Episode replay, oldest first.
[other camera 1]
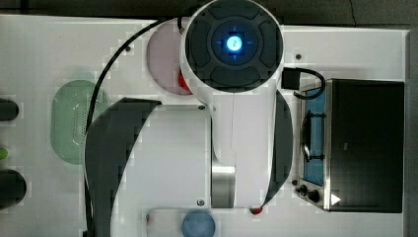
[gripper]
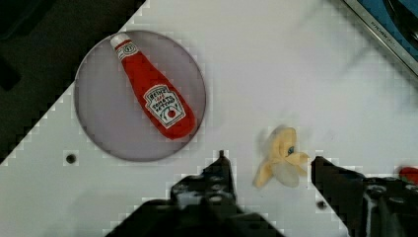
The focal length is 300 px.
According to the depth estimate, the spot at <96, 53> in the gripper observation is 53 cm from the camera.
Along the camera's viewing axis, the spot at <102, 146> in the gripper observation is 53 cm out.
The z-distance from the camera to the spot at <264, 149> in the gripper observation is 57 cm.
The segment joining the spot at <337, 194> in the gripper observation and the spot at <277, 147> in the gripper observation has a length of 42 cm.
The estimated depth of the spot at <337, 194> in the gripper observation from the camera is 15 cm.
